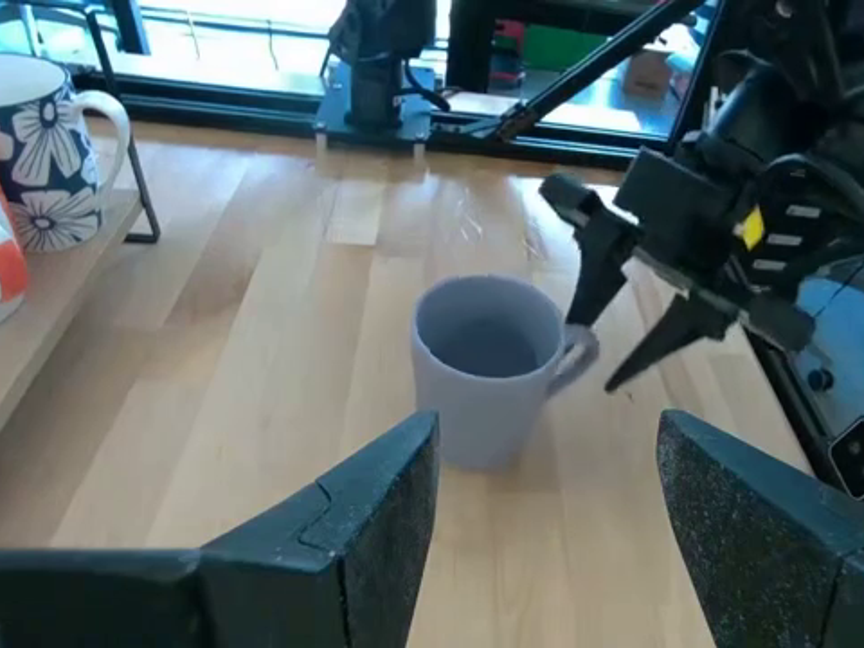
If a crop mistakenly cut the white handle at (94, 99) out of the photo, which half was kept, right or left? Return JSON. Answer: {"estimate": "right"}
Hit the white handle from its right side, as seen in the image: would it move toward the picture's middle? Return JSON. Answer: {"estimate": "no"}
After a left-right flip of the picture, where would the lilac mug at (494, 339) sit relative to the flowered mug at (6, 92): left or right? Return JSON. Answer: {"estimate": "left"}
After rotating this photo by 360 degrees, is the flowered mug at (6, 92) to the right or left of the lilac mug at (494, 339)? Return JSON. Answer: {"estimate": "left"}
